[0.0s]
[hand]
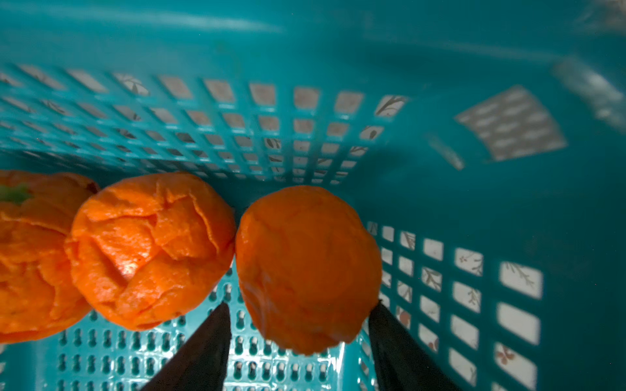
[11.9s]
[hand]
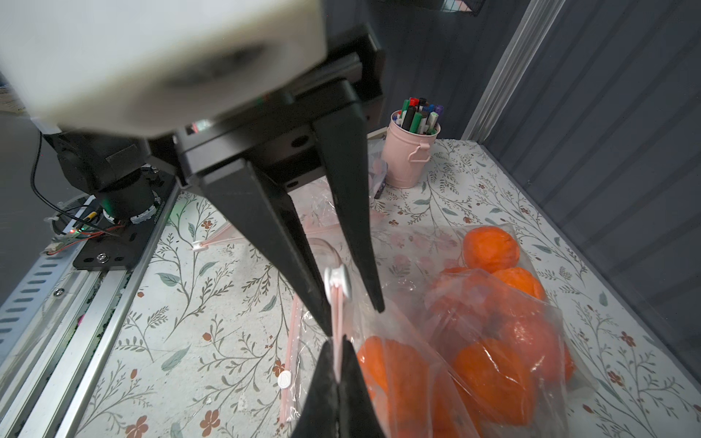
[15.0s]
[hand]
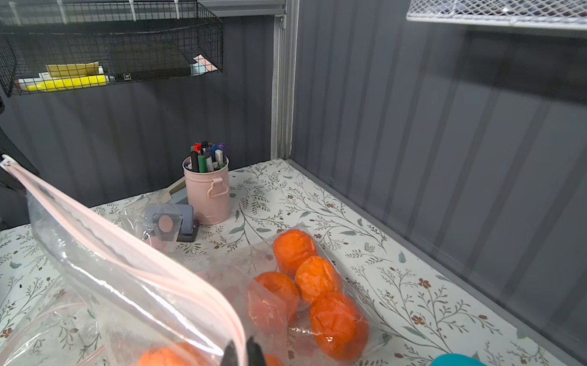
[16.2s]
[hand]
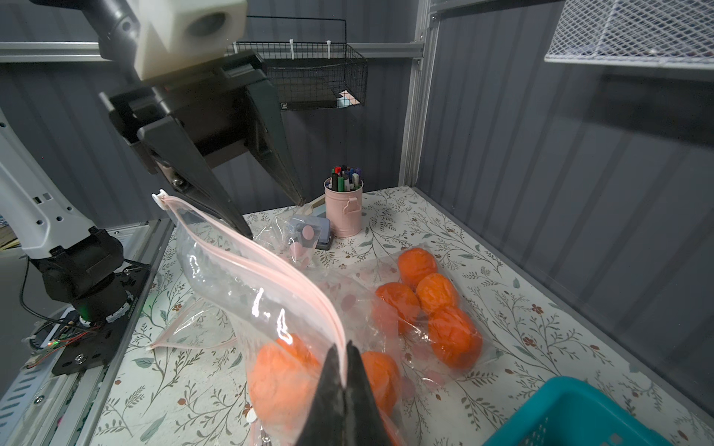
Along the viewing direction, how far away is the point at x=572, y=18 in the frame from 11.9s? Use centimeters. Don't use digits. forty-nine centimetres
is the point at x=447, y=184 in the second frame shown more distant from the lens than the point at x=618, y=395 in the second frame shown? yes
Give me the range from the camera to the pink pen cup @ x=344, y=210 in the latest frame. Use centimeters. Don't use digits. fifty-eight centimetres
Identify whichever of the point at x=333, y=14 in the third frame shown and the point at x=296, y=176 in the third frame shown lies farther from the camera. the point at x=296, y=176 in the third frame shown
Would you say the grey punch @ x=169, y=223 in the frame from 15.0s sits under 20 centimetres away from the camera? no
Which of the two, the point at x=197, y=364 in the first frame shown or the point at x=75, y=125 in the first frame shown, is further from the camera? the point at x=75, y=125 in the first frame shown
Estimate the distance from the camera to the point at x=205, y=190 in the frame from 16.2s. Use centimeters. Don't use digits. fifteen centimetres
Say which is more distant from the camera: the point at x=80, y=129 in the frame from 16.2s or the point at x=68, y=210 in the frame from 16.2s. the point at x=80, y=129 in the frame from 16.2s
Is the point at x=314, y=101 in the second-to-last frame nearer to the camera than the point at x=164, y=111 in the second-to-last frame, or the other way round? the point at x=164, y=111 in the second-to-last frame
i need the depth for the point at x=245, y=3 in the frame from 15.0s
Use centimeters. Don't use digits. sixty-eight centimetres
